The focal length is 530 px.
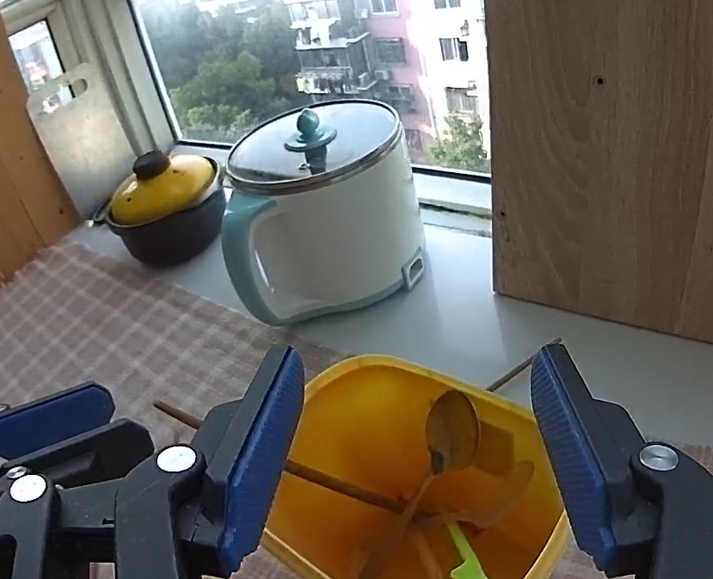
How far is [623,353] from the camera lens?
392 millimetres

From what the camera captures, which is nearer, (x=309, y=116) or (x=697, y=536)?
(x=697, y=536)

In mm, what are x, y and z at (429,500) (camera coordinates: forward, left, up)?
(312, -42, -133)

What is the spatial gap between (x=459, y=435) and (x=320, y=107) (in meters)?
0.387

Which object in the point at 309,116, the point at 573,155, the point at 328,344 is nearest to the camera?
the point at 573,155

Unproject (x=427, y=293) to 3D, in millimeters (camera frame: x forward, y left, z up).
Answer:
(505, -68, -4)

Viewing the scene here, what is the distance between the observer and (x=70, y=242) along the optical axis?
76.3cm

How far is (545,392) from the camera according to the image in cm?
10.8

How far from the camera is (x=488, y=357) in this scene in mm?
431

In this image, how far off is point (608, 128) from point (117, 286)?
1.920 ft

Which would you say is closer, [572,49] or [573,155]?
[572,49]

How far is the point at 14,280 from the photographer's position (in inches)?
28.13

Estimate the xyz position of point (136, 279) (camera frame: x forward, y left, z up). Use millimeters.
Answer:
(636, 282, 7)

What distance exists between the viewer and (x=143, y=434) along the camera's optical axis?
0.165 meters

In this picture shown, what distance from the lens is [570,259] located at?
414 millimetres

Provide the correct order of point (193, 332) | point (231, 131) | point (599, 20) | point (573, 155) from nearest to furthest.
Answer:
point (599, 20) < point (573, 155) < point (193, 332) < point (231, 131)

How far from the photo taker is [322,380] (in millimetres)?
271

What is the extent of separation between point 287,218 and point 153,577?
0.385 meters

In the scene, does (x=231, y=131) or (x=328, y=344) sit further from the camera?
(x=231, y=131)

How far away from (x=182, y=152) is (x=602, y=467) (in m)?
0.904

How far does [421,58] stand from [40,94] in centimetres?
59.9

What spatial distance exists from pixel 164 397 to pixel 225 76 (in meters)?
0.484

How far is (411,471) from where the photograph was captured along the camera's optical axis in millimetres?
315
